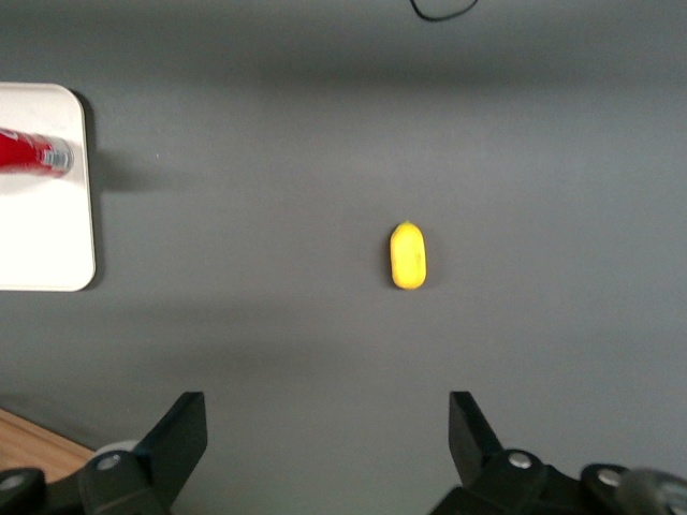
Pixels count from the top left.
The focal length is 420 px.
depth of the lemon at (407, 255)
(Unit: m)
0.520 metres
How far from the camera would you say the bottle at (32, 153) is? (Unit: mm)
470 millimetres
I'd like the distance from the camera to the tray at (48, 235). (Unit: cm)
55.5 centimetres
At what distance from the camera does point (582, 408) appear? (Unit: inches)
24.0 inches
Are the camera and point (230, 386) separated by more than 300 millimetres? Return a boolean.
True
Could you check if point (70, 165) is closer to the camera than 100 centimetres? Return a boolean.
True
